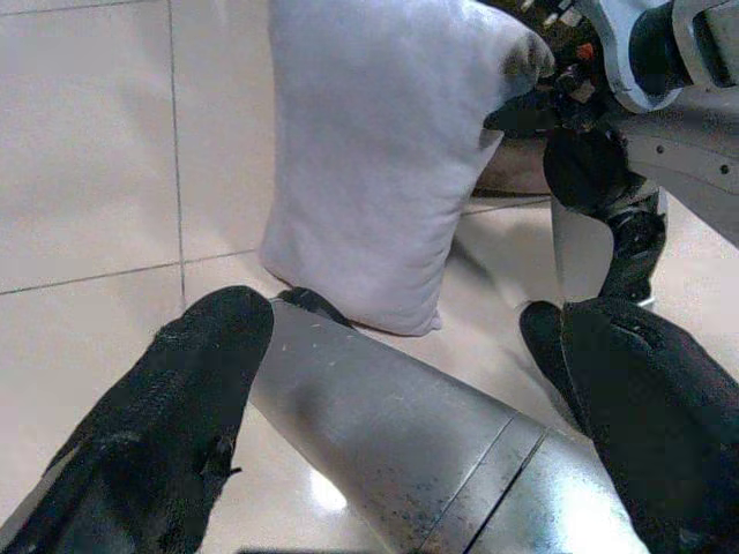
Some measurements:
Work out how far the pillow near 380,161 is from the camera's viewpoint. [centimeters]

43.5 cm

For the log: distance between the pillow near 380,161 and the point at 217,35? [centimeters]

57.0 cm

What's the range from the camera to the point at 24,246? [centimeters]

64.7 cm

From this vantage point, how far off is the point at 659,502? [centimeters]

7.1 cm

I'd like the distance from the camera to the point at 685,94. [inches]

11.9 in

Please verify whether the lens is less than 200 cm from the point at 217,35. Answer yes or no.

Yes

